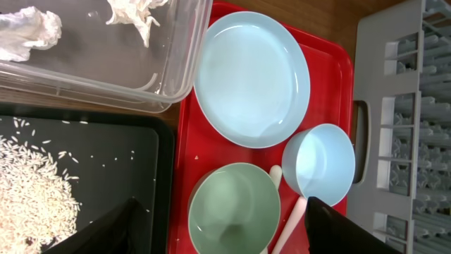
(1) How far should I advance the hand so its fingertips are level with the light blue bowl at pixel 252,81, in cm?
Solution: That'd be 25.2 centimeters.
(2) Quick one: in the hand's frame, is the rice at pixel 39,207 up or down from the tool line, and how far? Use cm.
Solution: The gripper should go 9.7 centimeters down.
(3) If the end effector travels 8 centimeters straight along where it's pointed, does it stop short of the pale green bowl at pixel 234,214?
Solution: yes
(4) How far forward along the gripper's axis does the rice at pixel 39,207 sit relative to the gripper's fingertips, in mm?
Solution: Looks like 94 millimeters.
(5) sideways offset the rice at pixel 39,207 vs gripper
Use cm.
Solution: 18.3 centimeters to the left, more or less.
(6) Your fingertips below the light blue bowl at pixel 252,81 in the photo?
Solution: Yes.
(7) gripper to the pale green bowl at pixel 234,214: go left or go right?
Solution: Hmm, right.
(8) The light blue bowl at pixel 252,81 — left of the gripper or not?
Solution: no
